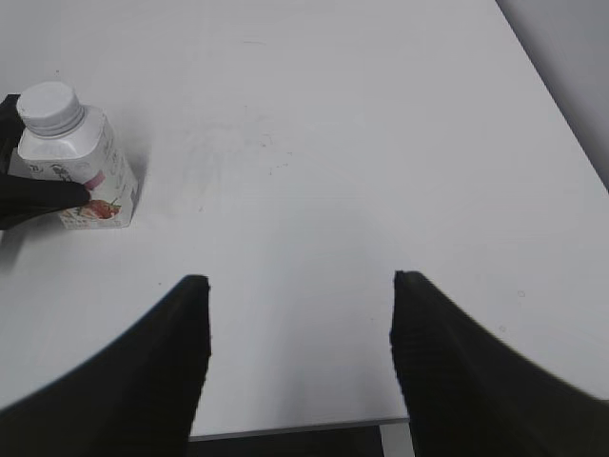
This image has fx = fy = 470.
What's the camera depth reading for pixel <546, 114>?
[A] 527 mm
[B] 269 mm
[A]
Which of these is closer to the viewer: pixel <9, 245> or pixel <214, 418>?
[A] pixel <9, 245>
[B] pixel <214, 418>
[B]
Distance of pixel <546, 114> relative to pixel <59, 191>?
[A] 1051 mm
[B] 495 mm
[B]
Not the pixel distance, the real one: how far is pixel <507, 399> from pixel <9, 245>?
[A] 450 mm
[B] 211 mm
[A]
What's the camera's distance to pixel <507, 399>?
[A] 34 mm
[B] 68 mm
[B]
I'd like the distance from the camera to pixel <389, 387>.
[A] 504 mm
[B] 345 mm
[B]
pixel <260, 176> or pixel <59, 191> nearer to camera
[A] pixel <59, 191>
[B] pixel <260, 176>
[A]
